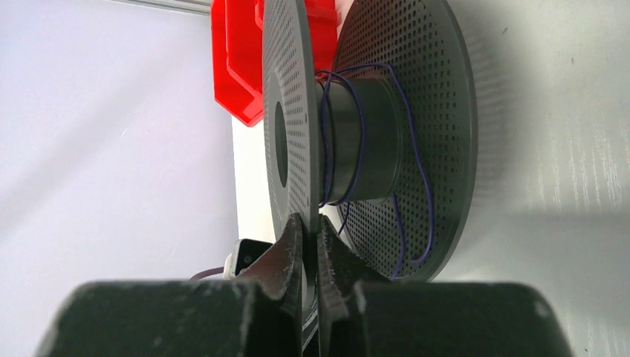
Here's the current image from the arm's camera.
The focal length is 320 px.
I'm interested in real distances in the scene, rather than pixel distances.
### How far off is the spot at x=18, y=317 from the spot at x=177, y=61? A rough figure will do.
632 mm

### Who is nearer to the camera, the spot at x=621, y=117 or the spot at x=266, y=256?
the spot at x=266, y=256

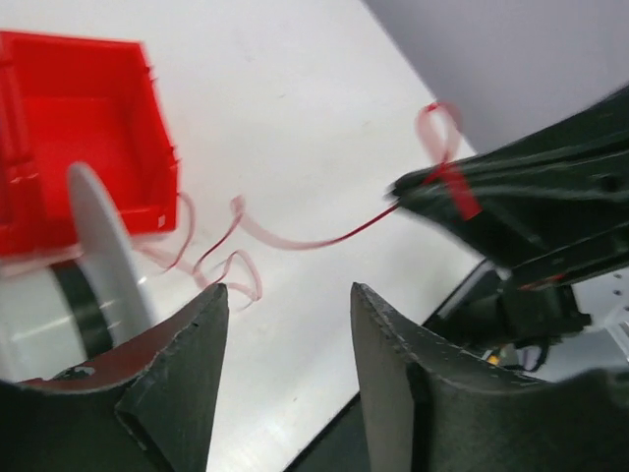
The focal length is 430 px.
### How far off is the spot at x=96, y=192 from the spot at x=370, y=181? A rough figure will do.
415 mm

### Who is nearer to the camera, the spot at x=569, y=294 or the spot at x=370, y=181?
the spot at x=569, y=294

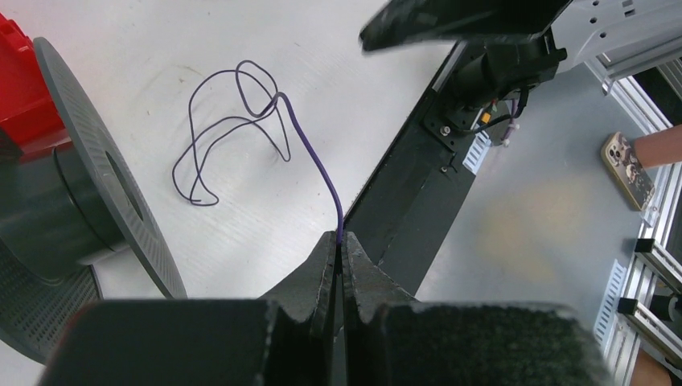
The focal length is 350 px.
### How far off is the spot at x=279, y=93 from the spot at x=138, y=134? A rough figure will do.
154 mm

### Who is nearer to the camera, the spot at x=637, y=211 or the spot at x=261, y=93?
the spot at x=261, y=93

